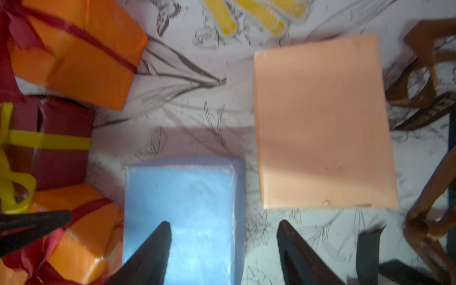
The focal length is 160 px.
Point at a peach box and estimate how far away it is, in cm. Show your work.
Pixel: (323, 123)
Edge pixels: (309, 43), (331, 208)
Apparent size = sqrt((331 - 309)^2 + (208 - 43)^2) = 166 px
Actual size ≈ 16.5 cm
Depth = focal length * actual size / apparent size = 160 * 16.5 / 166 = 15.9 cm
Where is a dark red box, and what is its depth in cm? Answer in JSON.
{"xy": [59, 158], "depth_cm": 24.2}
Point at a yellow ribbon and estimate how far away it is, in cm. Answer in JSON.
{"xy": [49, 142], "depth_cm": 22.9}
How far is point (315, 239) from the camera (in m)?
0.22
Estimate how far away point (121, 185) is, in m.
0.28
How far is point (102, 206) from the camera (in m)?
0.24
